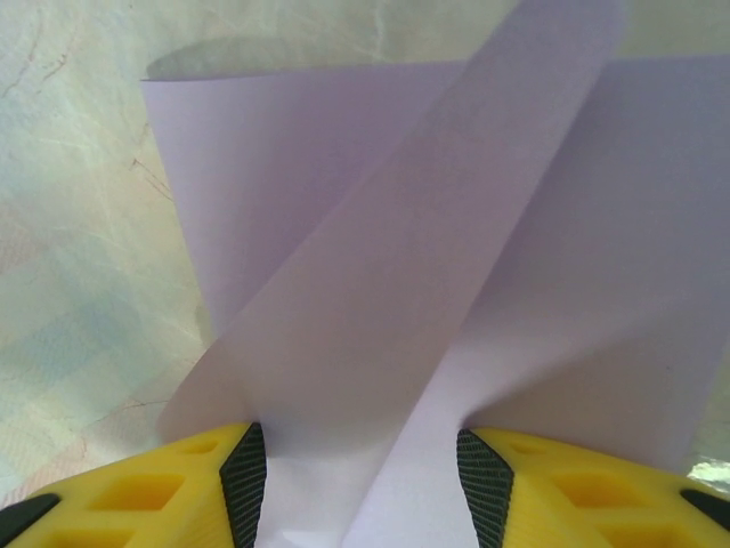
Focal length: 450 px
sideways and up-down TCP shift to the paper near <350, 200> = 0.3 centimeters to the left, then 5.1 centimeters up.
the paper near <350, 200> distance from viewpoint = 7.4 centimeters.
